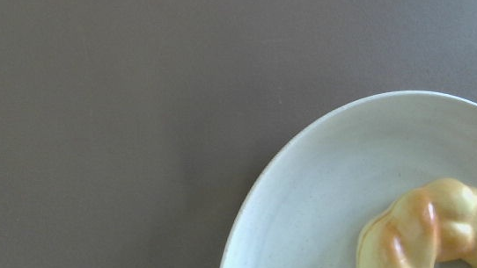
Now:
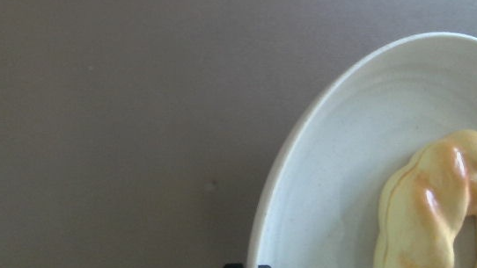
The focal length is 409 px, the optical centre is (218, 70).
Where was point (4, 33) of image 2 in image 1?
[143, 89]
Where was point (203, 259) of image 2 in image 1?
out of view
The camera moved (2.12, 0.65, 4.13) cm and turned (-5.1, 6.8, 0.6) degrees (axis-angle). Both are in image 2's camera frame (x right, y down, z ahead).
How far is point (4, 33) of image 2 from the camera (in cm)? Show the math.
Match in image 1: (143, 89)
Lens distortion: small
With the camera's turn undone = (143, 89) rotated by (5.1, -6.8, -0.6) degrees = (91, 54)
Shift in x = 91 - 4 = 87 px
Pixels from centre = 91 - 218 = -127 px
Depth = (focal length * move right - pixels from centre * move ahead) / shift = (409 * 2.12 - (-127) * 4.13) / 87 = (867.08 - (-524.51)) / 87 = 1391.59 / 87 = 16.0 cm
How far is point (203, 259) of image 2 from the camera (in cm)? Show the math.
Match in image 1: out of view, so can't triangulate
Depth by eye ~ 17.2 cm
